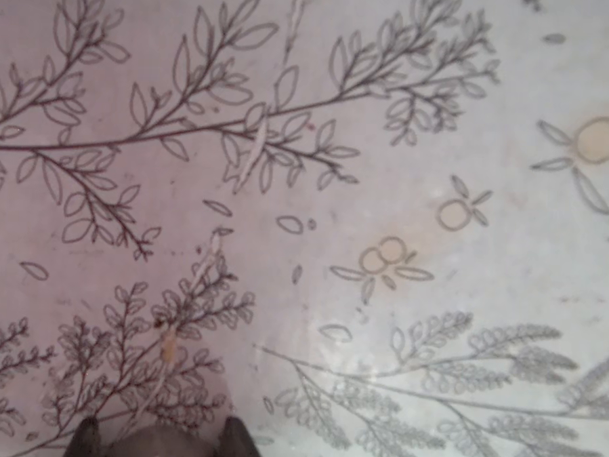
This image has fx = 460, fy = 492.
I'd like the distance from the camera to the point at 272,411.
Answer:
10.2 centimetres from the camera.
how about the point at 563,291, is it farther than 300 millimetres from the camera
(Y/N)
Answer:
N
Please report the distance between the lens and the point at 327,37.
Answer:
The point at 327,37 sits about 8.2 centimetres away.
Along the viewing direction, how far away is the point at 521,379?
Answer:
11.5 centimetres.
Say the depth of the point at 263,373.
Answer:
I'd estimate 9.9 centimetres.
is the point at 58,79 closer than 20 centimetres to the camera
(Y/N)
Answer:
Y
